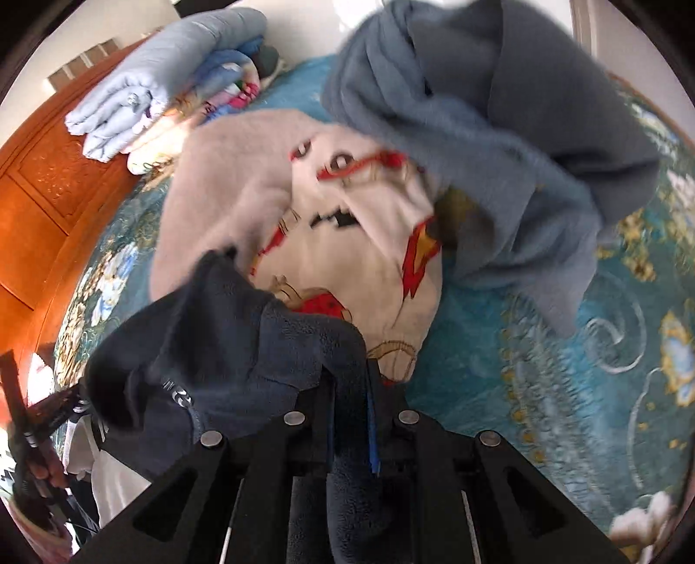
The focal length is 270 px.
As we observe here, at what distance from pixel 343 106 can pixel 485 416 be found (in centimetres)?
20.8

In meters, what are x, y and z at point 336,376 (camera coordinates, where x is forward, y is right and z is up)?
(0.102, -0.004, -0.031)

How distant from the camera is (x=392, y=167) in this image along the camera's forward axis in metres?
0.155

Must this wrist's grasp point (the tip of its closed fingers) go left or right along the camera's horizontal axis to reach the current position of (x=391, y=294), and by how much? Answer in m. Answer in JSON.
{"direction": "right", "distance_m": 0.022}

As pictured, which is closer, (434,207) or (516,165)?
(516,165)

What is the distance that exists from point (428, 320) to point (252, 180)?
236 mm

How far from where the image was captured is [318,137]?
21.9 cm

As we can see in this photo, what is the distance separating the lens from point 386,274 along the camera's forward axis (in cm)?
14.1

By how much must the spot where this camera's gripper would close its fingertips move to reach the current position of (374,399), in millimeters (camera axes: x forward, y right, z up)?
(-43, 8, 2)

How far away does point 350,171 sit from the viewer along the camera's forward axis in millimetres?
174

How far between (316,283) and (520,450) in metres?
0.162

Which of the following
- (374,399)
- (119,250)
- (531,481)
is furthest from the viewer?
(119,250)

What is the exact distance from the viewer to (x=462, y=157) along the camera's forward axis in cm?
10.5

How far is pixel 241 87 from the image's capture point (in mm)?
648

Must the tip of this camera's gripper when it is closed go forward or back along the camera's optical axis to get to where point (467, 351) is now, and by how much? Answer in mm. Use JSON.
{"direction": "forward", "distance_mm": 28}

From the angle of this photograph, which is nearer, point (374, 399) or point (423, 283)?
point (374, 399)

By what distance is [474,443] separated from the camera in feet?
0.208

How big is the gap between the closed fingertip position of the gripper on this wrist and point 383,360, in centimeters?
1.9

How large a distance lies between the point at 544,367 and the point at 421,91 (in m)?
0.180

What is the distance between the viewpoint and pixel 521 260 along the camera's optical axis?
12.3cm

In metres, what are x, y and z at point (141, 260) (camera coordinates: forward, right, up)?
(0.373, -0.368, 0.068)

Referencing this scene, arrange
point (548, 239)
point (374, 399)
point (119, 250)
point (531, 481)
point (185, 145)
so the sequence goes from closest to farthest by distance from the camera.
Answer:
point (531, 481) → point (374, 399) → point (548, 239) → point (185, 145) → point (119, 250)

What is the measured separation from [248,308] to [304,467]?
3.76 inches

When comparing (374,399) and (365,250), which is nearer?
(374,399)

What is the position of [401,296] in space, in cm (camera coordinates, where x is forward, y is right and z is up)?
(13.7, 2.8, 0.1)

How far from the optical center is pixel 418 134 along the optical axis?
11.4 cm

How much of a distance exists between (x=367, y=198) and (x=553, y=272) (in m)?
0.123
